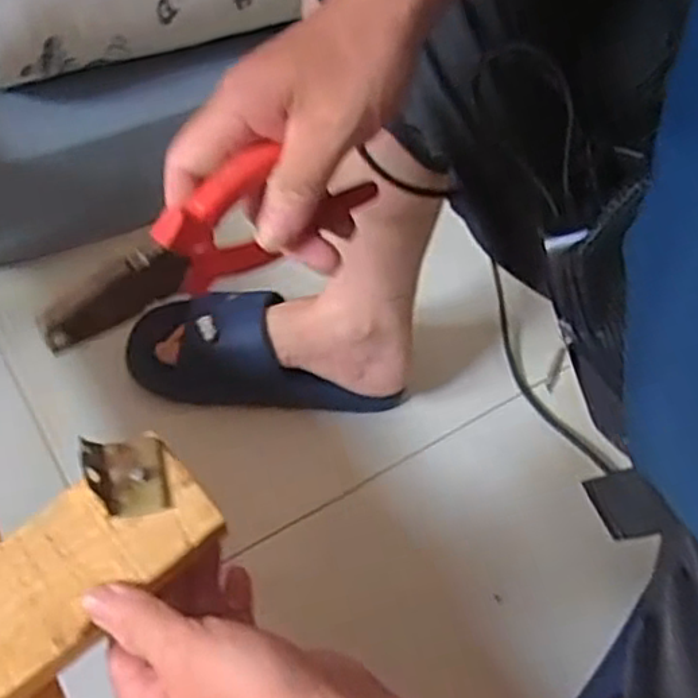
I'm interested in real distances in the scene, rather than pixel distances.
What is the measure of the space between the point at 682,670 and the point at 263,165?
1.035 feet

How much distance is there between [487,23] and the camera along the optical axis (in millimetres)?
417

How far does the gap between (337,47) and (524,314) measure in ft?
2.171

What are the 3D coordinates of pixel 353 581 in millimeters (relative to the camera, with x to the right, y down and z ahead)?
(-1, 205, 787)

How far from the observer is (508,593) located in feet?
2.603

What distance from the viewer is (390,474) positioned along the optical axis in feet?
2.776

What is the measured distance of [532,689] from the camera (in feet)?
2.429

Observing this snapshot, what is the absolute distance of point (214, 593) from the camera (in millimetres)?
471

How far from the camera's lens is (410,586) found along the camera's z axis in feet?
2.600

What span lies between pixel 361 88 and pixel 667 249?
13.8 centimetres

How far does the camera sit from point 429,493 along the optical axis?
2.755 ft

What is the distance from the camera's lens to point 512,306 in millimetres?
980

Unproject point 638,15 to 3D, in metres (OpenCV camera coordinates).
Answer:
(0.165, -0.195, 0.482)

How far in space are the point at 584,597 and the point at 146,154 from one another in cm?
60.6

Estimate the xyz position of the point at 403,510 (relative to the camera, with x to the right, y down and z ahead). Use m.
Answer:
(0.047, 0.148, 0.828)

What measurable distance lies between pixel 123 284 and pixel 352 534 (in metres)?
0.504

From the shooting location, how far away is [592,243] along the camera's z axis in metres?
0.423
